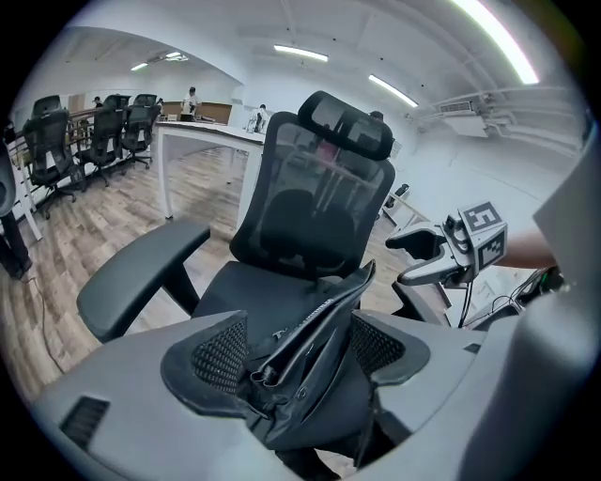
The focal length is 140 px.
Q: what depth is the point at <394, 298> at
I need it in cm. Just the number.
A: 131.1
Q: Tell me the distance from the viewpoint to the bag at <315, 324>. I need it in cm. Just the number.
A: 14.1
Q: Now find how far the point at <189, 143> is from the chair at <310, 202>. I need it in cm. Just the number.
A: 121.7
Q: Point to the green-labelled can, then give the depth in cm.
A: no green-labelled can in view
